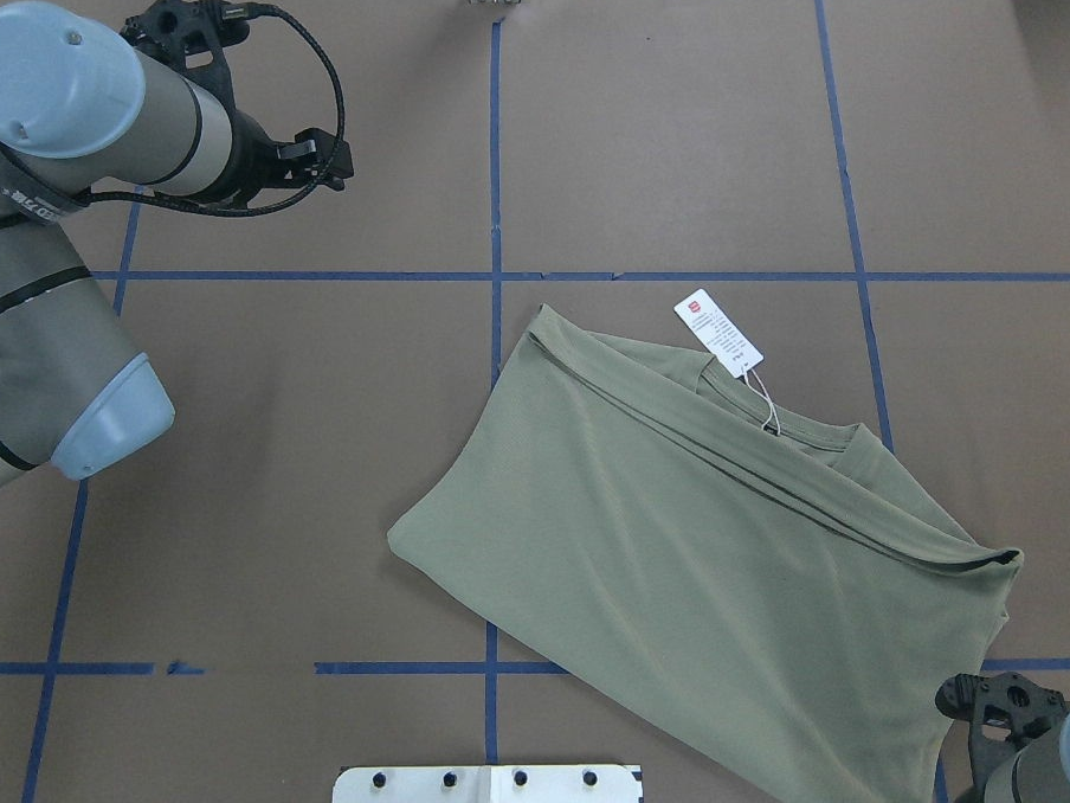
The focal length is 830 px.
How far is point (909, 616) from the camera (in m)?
0.77
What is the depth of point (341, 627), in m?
0.77
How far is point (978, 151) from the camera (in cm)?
97.1
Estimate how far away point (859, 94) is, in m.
0.99
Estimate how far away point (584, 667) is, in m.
0.74
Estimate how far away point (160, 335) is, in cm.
86.7
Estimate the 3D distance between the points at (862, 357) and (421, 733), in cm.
57.4
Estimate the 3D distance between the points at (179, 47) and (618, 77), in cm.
57.0
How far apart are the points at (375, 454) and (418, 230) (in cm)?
26.1
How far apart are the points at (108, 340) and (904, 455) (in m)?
0.72
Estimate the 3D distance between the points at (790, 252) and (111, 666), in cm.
79.8
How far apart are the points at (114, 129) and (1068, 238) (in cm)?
96.6
